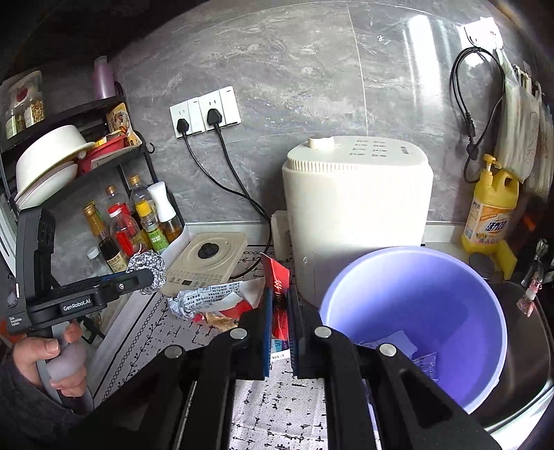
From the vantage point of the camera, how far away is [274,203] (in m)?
0.50

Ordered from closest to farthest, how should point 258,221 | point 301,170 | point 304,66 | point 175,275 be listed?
1. point 301,170
2. point 304,66
3. point 175,275
4. point 258,221

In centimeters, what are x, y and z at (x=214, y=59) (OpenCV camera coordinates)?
(-13.3, -38.1, 32.1)

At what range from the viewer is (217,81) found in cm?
35.2

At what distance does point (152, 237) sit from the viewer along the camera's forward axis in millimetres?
496

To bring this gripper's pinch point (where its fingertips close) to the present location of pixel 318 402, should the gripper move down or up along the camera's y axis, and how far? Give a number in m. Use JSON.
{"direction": "down", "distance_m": 0.189}

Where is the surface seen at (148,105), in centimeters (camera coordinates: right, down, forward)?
(-33.6, -34.6, 40.3)

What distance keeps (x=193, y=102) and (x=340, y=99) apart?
0.32 metres

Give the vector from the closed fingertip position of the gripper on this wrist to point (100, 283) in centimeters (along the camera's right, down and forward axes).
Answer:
(-15.1, 0.3, 0.3)

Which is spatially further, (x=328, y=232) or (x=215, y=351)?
(x=328, y=232)

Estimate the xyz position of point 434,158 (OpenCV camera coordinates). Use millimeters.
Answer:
(336, -168, 340)

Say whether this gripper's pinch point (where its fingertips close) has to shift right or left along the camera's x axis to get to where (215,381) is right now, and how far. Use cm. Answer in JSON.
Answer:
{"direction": "left", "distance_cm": 1.9}

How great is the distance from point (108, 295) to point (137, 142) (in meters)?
0.50

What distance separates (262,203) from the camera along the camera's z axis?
0.51m

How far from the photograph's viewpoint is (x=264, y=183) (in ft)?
1.58

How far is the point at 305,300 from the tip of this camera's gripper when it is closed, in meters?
0.25

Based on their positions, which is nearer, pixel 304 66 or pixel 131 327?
pixel 304 66

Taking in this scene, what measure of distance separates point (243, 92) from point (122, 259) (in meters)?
0.50

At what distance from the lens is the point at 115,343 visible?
31.7 cm

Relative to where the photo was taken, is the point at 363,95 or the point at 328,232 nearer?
the point at 328,232

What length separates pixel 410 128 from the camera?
12.77 inches

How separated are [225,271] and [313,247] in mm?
234

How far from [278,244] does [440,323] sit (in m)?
0.32

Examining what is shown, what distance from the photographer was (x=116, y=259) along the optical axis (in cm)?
44.0

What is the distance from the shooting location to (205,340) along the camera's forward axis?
0.33m

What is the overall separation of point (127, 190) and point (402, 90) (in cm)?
79.6

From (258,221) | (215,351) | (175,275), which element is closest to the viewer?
(215,351)
